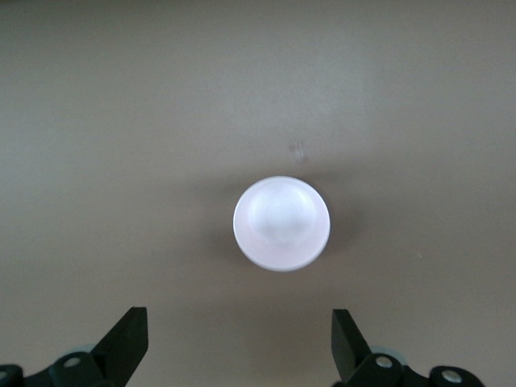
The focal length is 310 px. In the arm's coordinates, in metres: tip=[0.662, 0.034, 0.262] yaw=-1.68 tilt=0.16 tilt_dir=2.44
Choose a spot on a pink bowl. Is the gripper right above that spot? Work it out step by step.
Pink bowl: pixel (282, 223)
Going straight down, the gripper lands at: (270, 200)
Offset right in the picture ≈ 0.017 m
Offset up in the picture ≈ -0.032 m
Picture right, in the arm's axes = (cos(yaw), sin(yaw)) = (cos(-1.68), sin(-1.68)) = (-0.109, -0.994)
Picture up, in the arm's axes = (-sin(yaw), cos(yaw)) = (0.994, -0.109)
Move = offset right × picture right + offset up × picture up = 0.017 × (-0.109, -0.994) + (-0.032) × (0.994, -0.109) = (-0.034, -0.013) m
Goal = tip + move = (0.662, 0.034) + (-0.034, -0.013) = (0.628, 0.021) m
Length of the move = √((-0.034)² + (-0.013)²) = 0.036 m
Lined up (within 0.02 m)? 0.036 ≥ 0.02, so no
